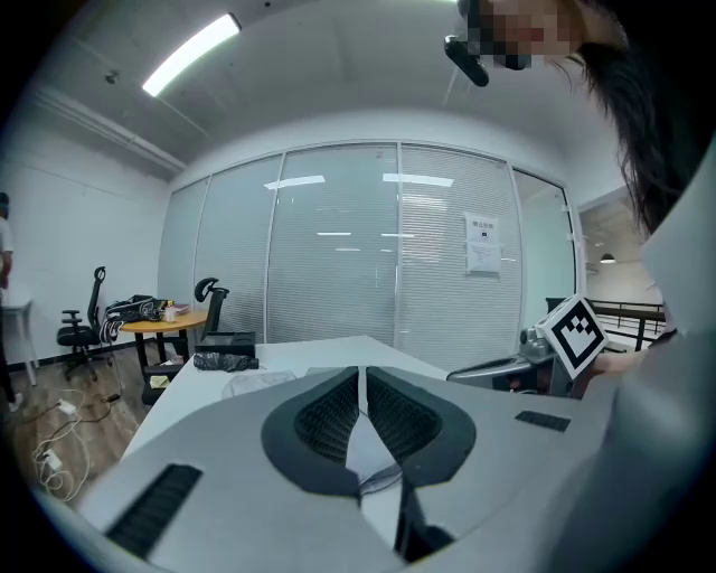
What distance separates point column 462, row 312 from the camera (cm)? It's roughly 118.2 cm from the lens.
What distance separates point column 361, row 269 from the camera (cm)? It's roughly 126.0 cm from the lens.
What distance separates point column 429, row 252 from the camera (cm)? It's roughly 121.0 cm from the lens.
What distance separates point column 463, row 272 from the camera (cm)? It's roughly 118.3 cm from the lens.
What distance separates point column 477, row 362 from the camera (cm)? It's roughly 116.3 cm from the lens.
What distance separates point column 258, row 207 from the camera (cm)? It's roughly 135.8 cm from the lens.
